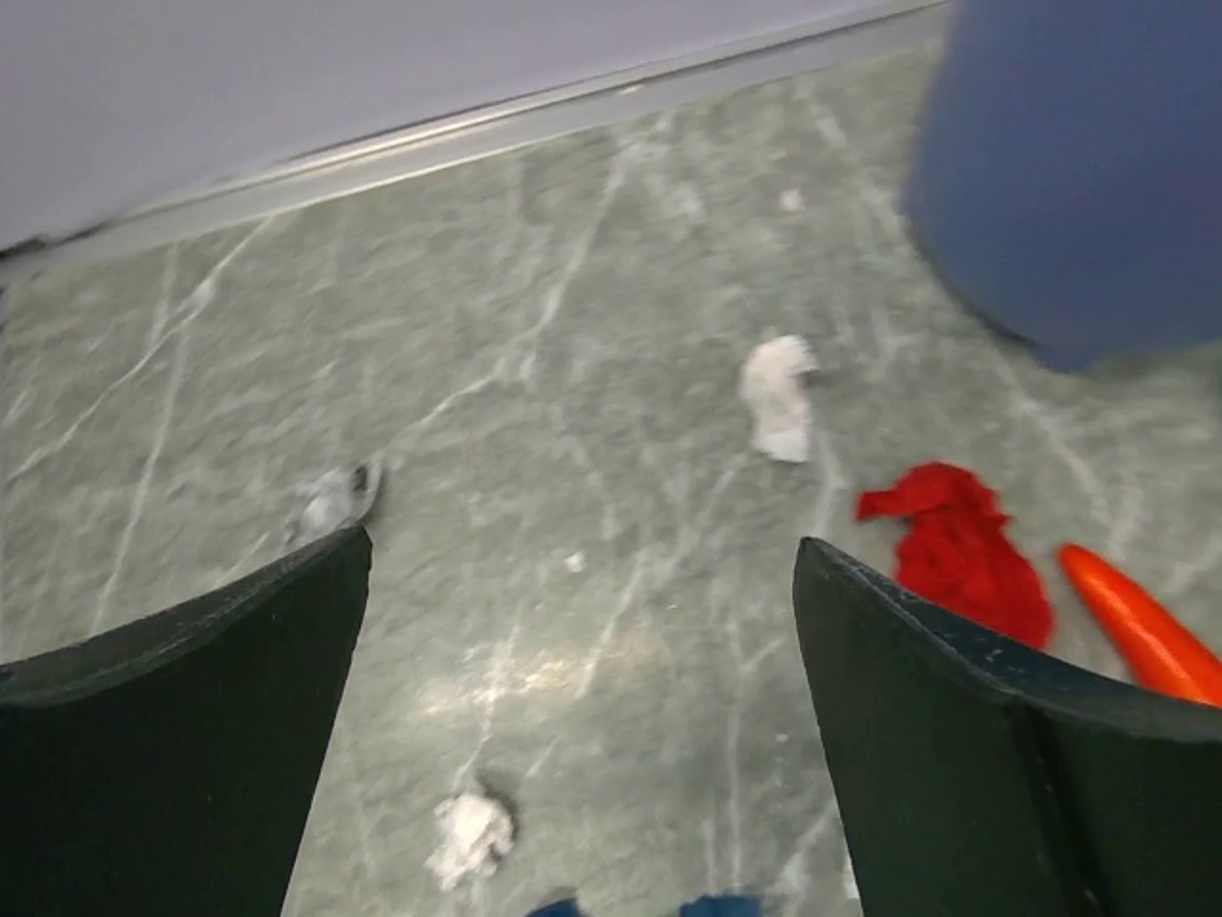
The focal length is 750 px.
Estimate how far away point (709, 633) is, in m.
0.38
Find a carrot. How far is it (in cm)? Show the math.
Location: (1169, 660)
Edge pixels: (1120, 650), (1160, 606)
Span in pixels = sqrt((1160 - 1120)^2 + (650 - 606)^2) = 59 px
Physical span ≈ 2.7 cm
Depth = focal length * physical span / span in pixels = 750 * 2.7 / 59 = 34.3 cm
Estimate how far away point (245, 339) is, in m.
0.46
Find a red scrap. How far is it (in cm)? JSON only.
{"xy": [957, 554], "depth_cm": 35.0}
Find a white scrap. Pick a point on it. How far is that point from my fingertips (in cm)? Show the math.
Where the fingertips would meet: at (578, 552), depth ≈ 14.9 cm
White scrap: at (770, 383), depth ≈ 39.5 cm
Ahead = object depth - fingertip depth = 39.5 - 14.9 = 24.6 cm
Right of the fingertips ≈ 9.1 cm
Down from the fingertips ≈ -6.0 cm
Total distance = sqrt(ahead^2 + right^2 + down^2) = sqrt(24.6^2 + 9.1^2 + (-6.0)^2) = 26.9 cm
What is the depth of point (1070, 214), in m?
0.30
